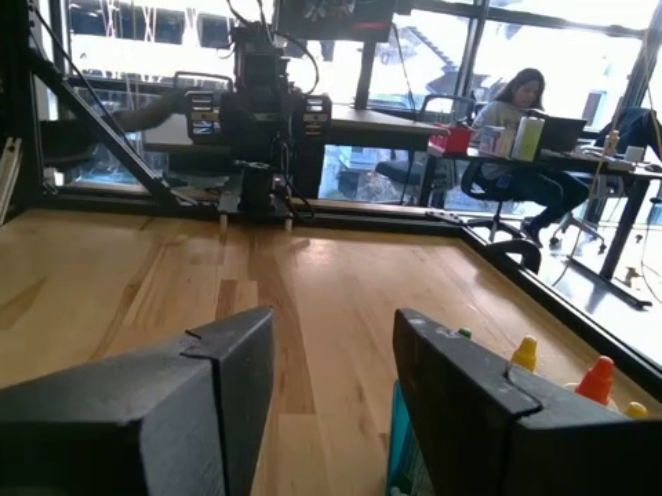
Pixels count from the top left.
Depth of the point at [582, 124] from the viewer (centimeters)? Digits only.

265.8

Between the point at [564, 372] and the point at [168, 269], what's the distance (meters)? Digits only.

0.454

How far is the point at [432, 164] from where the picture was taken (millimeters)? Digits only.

2964

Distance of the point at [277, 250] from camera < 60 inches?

yes

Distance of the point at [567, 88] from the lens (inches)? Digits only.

133.5

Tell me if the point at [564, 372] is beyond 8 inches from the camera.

yes

